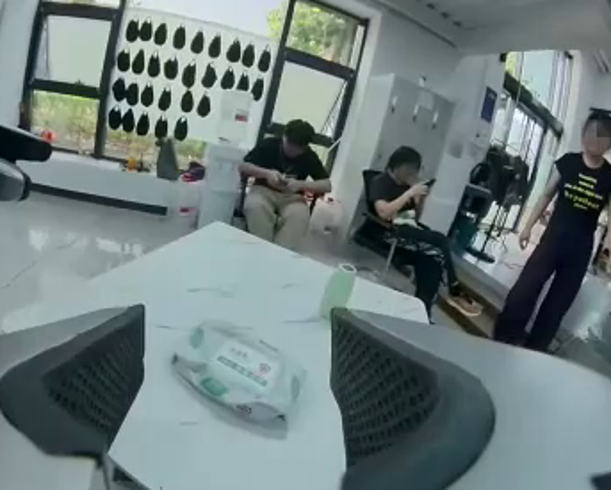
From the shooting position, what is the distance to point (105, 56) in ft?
5.46

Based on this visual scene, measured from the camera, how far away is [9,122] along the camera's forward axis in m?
1.38

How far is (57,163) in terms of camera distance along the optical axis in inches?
68.67

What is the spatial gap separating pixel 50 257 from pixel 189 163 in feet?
5.44

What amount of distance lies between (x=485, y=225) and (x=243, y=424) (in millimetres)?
4769

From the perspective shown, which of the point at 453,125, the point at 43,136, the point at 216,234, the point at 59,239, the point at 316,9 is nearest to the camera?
the point at 216,234

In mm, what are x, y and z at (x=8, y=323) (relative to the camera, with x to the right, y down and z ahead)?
(-434, 156, 261)

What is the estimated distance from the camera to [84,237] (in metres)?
1.62

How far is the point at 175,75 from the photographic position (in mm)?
2044

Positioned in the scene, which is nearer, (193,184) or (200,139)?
(193,184)

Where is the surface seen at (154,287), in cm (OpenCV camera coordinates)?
(-30.7, 10.2, 50.9)

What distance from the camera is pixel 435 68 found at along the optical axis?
2746mm

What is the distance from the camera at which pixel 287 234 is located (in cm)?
194.4

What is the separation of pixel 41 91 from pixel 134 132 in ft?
3.75

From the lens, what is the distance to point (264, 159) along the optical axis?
191.5 centimetres

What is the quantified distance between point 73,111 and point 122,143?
63.6 centimetres

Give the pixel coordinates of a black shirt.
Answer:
(578,196)

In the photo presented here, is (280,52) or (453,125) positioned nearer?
(280,52)
